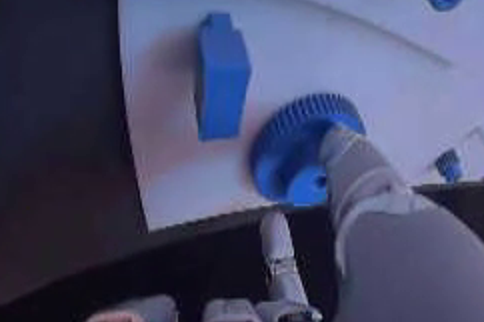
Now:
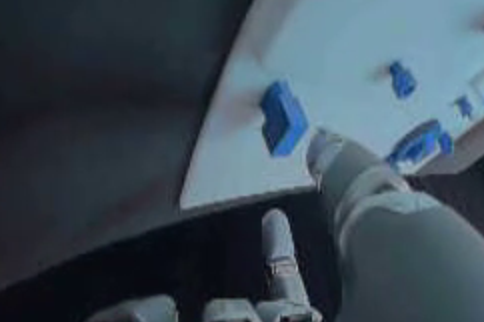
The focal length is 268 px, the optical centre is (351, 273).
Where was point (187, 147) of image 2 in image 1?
[119, 145]
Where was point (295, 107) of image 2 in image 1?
[232, 46]
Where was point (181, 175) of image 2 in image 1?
[131, 184]
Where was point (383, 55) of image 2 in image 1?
out of view
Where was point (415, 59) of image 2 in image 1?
out of view
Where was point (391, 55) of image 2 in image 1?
out of view
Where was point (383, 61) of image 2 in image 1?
out of view
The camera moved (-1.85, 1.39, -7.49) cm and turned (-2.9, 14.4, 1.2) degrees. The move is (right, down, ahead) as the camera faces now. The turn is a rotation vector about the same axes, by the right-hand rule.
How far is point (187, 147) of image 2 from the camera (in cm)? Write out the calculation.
Same point in image 1: (119, 145)
Lens distortion: too large to triangulate
Depth ≈ 12.5 cm
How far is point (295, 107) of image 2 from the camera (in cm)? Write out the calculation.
Same point in image 1: (232, 46)
Lens distortion: too large to triangulate
Depth ≈ 11.9 cm
